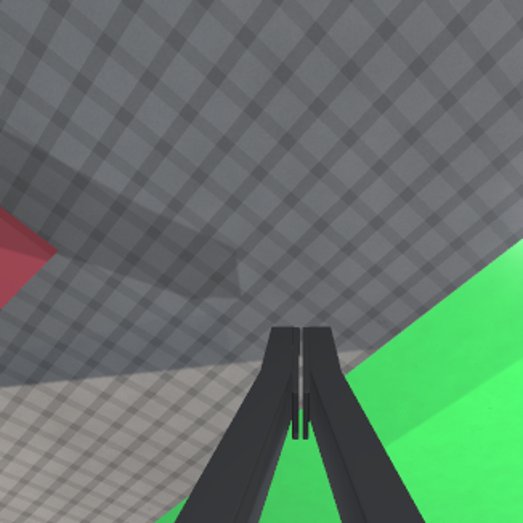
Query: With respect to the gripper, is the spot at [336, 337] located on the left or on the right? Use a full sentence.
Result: Horizontally, the spot at [336, 337] is offset from the gripper to the right.
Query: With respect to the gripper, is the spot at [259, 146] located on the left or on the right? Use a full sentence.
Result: Horizontally, the spot at [259, 146] is offset from the gripper to the left.
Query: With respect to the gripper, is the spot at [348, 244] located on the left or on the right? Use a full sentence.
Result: Horizontally, the spot at [348, 244] is offset from the gripper to the right.
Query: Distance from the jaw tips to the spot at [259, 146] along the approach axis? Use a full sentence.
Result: Moving straight along its axis, the tool tip reaches the level of the spot at [259, 146] after 2.4 cm.
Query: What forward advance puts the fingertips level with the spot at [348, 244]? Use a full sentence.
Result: The gripper's remaining advance to be level with the spot at [348, 244] is 2.3 cm.
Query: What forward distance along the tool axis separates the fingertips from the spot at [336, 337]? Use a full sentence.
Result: The approach depth from the fingertips to the spot at [336, 337] is about 2.2 cm.
